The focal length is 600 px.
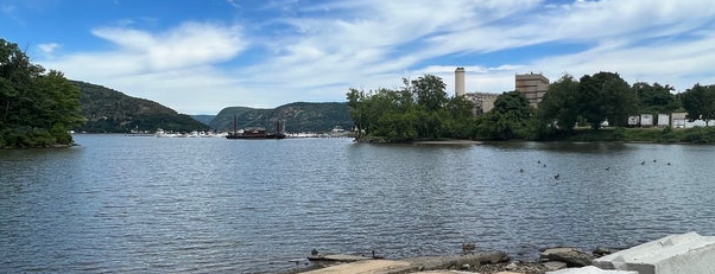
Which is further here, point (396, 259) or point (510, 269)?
point (396, 259)

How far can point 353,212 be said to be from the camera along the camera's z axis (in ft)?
99.0

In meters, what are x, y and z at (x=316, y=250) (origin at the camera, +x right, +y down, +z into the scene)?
(-1.41, 3.92, 20.45)

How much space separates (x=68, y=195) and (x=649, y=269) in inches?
1449

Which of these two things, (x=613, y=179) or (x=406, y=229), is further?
(x=613, y=179)

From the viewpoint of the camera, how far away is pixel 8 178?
4659cm

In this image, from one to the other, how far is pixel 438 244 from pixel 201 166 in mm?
51963

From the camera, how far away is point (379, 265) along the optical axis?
16.1 meters

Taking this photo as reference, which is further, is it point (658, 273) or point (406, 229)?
point (406, 229)

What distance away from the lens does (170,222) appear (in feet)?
89.4

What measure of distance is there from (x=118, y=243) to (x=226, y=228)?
16.0 feet

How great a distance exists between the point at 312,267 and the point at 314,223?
913cm

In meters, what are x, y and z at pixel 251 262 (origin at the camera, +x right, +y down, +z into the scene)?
(-3.45, 4.09, 19.32)

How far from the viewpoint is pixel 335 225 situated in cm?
2639

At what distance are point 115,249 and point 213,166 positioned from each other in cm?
4913

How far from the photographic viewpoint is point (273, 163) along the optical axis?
3026 inches

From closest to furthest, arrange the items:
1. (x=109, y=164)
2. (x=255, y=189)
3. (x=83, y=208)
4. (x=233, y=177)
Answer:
(x=83, y=208)
(x=255, y=189)
(x=233, y=177)
(x=109, y=164)

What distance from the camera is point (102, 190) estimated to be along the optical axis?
4052 cm

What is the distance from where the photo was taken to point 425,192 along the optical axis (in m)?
39.7

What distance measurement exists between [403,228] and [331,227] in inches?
123

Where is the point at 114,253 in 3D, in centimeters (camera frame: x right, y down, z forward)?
(-836, 401, 2048)

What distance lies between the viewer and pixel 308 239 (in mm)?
23374

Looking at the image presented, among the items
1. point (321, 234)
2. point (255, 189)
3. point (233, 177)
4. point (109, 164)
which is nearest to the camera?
point (321, 234)
